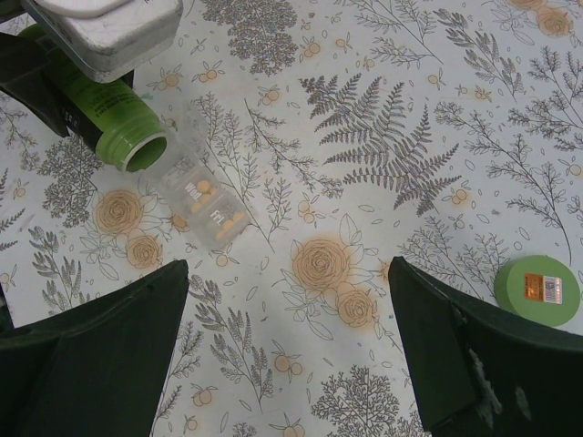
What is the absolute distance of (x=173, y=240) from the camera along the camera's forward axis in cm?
28.5

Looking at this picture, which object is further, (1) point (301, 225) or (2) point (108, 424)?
(1) point (301, 225)

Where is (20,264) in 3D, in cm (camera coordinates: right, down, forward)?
(-22.0, 3.4, 28.7)

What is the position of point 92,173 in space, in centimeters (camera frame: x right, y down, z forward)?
(-17.0, -4.2, 30.3)

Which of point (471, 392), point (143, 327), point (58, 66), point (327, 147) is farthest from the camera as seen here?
point (327, 147)

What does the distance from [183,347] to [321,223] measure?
139 millimetres

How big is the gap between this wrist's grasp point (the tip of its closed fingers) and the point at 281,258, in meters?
0.13

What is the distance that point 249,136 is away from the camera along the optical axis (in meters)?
0.30

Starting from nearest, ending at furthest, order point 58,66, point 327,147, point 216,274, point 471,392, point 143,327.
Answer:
1. point 471,392
2. point 143,327
3. point 58,66
4. point 216,274
5. point 327,147

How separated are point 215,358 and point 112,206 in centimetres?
15.0

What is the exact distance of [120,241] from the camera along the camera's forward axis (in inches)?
11.31

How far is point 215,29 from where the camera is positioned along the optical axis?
33.3 centimetres

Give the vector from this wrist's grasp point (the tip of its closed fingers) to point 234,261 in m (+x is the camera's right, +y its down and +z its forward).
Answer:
(-0.043, 0.011, 0.129)

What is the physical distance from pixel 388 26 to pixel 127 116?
24.2 cm

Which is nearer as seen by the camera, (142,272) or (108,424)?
(108,424)

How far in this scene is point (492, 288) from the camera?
26.3cm

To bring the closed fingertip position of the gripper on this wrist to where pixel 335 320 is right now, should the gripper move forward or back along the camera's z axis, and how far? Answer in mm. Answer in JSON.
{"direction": "forward", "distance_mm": 114}

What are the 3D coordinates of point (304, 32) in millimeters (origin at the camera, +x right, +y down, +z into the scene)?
(12, -175, 327)

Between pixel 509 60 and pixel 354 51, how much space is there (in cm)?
13.4

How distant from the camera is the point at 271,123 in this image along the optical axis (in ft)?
1.00

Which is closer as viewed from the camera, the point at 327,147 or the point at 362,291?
the point at 362,291

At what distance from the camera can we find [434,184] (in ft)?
0.93

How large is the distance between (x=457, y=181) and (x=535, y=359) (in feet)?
0.81

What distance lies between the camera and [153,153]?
0.26 m

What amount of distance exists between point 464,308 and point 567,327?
22.8cm

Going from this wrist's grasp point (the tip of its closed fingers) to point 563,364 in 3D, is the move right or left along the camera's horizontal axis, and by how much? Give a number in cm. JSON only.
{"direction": "right", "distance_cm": 4.3}

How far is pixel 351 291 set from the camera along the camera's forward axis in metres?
0.27
